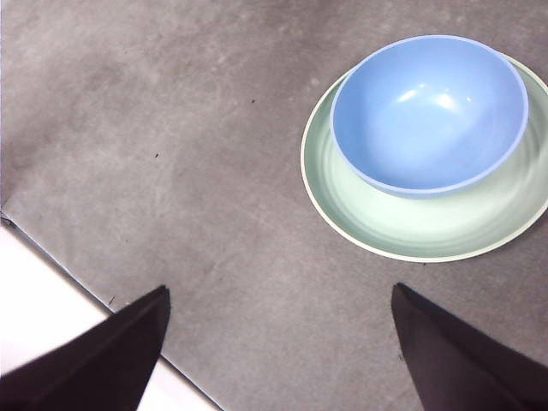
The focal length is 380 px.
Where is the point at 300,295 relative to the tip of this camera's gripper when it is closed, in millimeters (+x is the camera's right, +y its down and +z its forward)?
(16, 47, 199)

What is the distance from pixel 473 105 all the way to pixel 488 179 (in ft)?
0.208

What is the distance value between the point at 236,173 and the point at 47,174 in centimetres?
25.2

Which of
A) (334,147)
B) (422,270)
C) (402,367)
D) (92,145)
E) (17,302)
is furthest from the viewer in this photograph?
(92,145)

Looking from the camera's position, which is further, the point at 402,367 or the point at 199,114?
the point at 199,114

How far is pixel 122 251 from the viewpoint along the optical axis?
0.394 meters

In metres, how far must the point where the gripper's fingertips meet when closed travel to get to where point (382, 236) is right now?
0.208

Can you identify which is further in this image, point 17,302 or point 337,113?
point 17,302

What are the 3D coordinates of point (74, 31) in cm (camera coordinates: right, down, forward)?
(-30.1, -25.3, 56.5)

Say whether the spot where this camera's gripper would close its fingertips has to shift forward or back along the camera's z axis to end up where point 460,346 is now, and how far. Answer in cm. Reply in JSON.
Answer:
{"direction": "back", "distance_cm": 4.0}

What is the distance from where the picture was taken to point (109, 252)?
1.307 ft

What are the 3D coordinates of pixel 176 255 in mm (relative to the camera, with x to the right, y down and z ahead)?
(-100, 50, 373)

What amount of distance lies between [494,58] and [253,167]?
0.220 meters

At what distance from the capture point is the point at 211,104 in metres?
0.429

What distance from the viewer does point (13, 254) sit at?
43.8 centimetres

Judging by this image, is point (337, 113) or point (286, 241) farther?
point (286, 241)

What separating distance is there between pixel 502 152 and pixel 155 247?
311 millimetres

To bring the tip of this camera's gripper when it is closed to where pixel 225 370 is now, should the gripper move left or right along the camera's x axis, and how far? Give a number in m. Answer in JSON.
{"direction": "left", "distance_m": 0.046}

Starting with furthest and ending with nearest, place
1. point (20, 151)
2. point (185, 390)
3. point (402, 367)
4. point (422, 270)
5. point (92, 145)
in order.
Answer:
point (20, 151) → point (92, 145) → point (185, 390) → point (422, 270) → point (402, 367)

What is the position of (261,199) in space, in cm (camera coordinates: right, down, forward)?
(-1.8, -0.4, 36.7)

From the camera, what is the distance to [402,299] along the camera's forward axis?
112mm

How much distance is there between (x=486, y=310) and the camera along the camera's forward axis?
277 millimetres

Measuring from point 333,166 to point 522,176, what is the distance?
0.148m

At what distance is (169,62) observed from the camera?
47.7 cm

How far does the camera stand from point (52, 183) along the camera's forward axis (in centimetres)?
46.1

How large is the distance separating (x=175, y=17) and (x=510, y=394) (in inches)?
21.56

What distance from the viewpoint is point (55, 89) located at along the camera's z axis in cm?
52.7
